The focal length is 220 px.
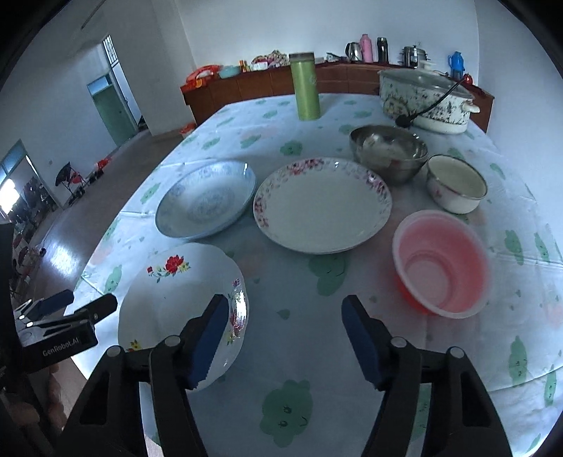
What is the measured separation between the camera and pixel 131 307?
21.4cm

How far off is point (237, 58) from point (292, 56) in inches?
98.31

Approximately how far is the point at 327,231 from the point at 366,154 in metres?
0.119

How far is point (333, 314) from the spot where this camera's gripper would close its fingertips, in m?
0.091

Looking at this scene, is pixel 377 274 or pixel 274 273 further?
pixel 274 273

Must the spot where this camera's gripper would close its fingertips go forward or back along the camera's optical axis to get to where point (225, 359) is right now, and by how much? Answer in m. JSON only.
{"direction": "forward", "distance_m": 0.034}

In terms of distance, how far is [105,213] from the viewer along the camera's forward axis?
2075 mm

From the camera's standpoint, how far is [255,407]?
15.3 cm

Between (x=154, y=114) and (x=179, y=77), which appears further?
(x=154, y=114)

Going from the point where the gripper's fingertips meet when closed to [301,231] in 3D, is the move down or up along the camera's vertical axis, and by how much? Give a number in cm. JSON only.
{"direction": "up", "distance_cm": 5.0}

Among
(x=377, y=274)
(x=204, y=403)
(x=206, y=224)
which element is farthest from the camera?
(x=206, y=224)

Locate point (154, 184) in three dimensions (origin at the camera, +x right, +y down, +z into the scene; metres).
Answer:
(-0.307, -0.137, 0.436)

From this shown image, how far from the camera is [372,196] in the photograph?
0.269 meters

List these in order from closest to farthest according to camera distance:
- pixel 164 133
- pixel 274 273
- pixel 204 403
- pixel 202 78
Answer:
pixel 204 403, pixel 274 273, pixel 202 78, pixel 164 133

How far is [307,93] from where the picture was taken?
433mm

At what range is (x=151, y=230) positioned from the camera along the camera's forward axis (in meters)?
0.331

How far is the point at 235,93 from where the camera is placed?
6.607 ft

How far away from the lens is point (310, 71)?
15.27 inches

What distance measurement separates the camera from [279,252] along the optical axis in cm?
25.6

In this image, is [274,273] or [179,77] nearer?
[274,273]

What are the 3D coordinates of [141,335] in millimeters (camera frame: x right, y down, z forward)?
(-169, 111, 200)

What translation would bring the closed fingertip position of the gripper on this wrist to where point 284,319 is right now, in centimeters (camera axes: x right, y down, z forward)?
(-0.1, 3.9, 7.5)

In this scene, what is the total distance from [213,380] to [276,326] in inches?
3.25

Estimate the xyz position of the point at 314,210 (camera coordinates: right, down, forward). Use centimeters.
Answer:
(4.2, -4.2, 28.8)

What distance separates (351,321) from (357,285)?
0.406 ft

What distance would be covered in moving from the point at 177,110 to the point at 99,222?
6.865 ft

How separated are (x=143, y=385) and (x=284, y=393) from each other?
165mm
